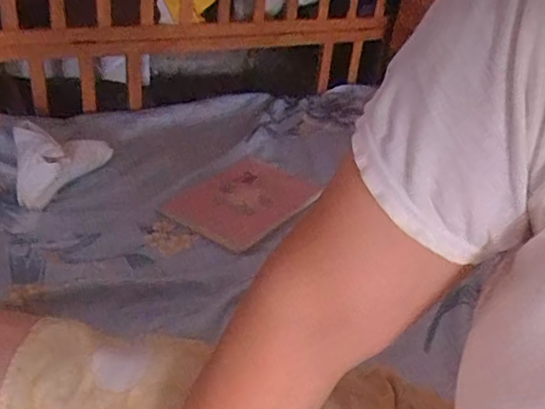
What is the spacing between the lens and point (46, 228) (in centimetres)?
79.9

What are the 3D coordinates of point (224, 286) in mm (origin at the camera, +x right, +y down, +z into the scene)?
(-65, 110, 724)

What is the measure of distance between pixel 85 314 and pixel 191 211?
28.3cm

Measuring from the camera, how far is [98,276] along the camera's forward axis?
2.303ft

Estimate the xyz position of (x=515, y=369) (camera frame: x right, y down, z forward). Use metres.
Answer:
(0.106, 0.072, 0.244)

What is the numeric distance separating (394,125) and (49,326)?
15.91 inches

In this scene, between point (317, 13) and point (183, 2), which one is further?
point (317, 13)

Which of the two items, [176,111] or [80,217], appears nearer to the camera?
[80,217]

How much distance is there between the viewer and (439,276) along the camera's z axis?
299 millimetres

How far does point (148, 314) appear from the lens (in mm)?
673

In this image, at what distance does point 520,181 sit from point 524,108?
3.4 cm

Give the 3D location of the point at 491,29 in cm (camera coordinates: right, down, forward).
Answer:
(8.9, -7.1, 22.6)

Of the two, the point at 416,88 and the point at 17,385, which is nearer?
the point at 416,88

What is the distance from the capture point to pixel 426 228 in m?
0.267

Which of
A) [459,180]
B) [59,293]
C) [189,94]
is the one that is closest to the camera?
[459,180]

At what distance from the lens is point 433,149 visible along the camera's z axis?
25.1cm

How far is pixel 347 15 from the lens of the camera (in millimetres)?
1331

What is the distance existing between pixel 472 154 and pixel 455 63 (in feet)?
0.131

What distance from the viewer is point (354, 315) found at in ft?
1.058

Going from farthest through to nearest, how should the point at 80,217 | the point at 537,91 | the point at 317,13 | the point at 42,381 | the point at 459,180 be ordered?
the point at 317,13, the point at 80,217, the point at 42,381, the point at 459,180, the point at 537,91

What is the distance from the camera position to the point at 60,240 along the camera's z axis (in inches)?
30.64

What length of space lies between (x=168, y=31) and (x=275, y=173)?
37.4 cm

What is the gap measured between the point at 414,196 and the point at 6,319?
1.535 feet
